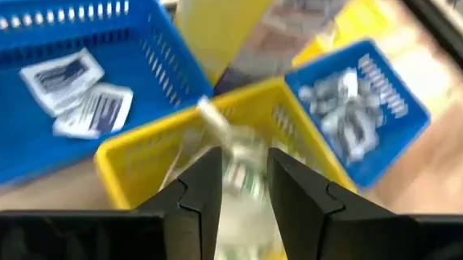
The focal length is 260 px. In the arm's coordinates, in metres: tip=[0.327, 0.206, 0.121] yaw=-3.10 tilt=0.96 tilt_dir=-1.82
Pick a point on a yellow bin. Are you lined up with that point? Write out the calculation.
Yellow bin: at (135, 155)
Going straight down, the gripper lands at: (180, 214)
Offset right in the image ≈ -0.041 m
Offset up in the image ≈ 0.028 m
Image right, in the arm's axes = (cos(yaw), sin(yaw)) = (cos(-3.10), sin(-3.10)) = (-0.999, -0.042)
Image up, in the arm's axes = (-sin(yaw), cos(yaw)) = (0.042, -0.999)
Move = offset right × image right + offset up × image up = -0.041 × (-0.999, -0.042) + 0.028 × (0.042, -0.999) = (0.042, -0.026) m
Target = tip + move = (0.327, 0.206) + (0.042, -0.026) = (0.369, 0.180) m
Length of the move = √(0.042² + (-0.026)²) = 0.049 m
Lined up (within 0.02 m)? 0.049 ≥ 0.02, so no
